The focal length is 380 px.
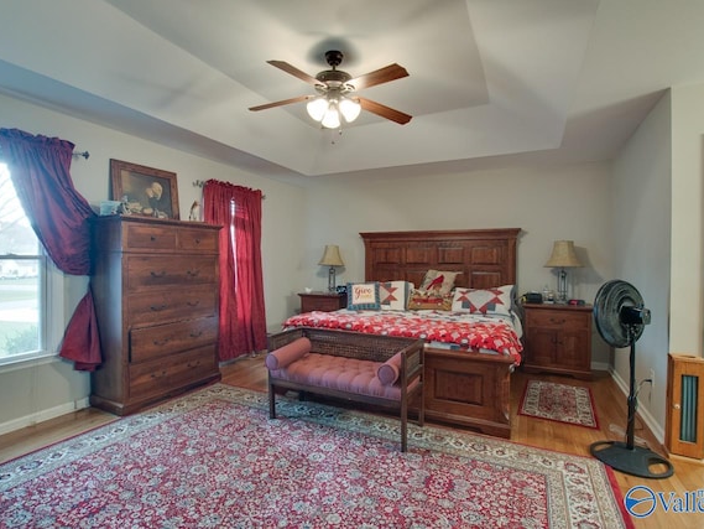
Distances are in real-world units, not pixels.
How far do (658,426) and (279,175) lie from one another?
4637 millimetres

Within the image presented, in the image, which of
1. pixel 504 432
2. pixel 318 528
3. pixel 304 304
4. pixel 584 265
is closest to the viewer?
pixel 318 528

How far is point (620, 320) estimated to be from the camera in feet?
8.03

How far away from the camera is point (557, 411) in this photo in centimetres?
315

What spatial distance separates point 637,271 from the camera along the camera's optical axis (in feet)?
10.6

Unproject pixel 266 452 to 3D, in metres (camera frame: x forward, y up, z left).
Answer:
(2.47, -1.24, 0.56)

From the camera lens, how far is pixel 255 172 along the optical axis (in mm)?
4997

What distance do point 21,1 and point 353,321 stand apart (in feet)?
10.2

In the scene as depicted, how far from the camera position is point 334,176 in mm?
5279

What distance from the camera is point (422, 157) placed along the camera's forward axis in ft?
14.5

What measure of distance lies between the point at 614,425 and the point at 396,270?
2.98 meters

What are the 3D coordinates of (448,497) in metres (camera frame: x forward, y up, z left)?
(2.02, -1.24, -0.51)

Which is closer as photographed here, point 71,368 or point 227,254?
point 71,368

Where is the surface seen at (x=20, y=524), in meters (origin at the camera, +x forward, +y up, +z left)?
(1.79, -1.25, 1.59)

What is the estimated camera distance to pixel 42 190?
284 centimetres

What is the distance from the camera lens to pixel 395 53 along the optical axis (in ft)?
9.44

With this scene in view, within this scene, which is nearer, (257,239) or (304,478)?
(304,478)

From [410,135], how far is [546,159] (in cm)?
156

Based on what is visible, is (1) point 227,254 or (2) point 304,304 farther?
(2) point 304,304

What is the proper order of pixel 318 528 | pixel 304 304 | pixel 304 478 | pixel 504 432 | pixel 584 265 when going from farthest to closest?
pixel 304 304
pixel 584 265
pixel 504 432
pixel 304 478
pixel 318 528

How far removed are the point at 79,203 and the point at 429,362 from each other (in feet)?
10.2

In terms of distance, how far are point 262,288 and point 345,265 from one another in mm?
1331

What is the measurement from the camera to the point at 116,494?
203 centimetres
